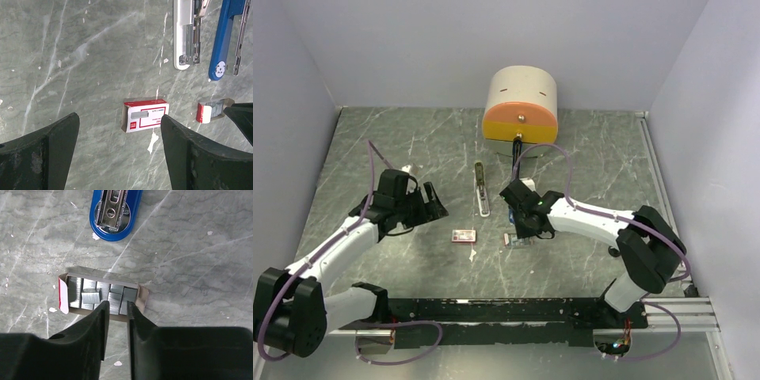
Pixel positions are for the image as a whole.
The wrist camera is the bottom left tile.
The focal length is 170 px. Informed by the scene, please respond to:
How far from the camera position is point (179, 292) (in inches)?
6.81

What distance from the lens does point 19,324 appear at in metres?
0.195

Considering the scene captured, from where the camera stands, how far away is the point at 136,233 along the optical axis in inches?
5.84

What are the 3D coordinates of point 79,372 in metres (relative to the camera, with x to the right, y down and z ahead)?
(-0.018, 0.033, 0.065)

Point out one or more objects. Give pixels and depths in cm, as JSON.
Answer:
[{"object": "staples", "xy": [89, 296], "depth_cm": 16.5}, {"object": "blue stapler", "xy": [116, 212], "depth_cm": 10.8}, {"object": "open cardboard tray", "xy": [143, 296], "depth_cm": 17.3}]

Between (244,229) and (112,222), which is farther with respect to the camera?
(244,229)

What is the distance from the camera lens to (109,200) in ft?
0.346

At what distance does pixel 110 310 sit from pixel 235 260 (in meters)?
0.128

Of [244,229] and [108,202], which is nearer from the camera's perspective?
[108,202]

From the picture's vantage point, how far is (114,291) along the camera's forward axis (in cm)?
16.8

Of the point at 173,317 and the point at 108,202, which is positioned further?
the point at 173,317

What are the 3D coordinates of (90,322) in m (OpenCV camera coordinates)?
(-0.020, 0.021, 0.097)

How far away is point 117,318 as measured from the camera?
0.182 metres

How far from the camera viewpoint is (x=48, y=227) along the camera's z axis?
147 millimetres

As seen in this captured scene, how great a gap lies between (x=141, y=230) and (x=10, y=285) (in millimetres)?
143

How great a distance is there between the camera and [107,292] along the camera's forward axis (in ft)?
0.552

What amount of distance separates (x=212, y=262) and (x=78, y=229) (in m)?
0.125

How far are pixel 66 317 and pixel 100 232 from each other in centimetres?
10.3
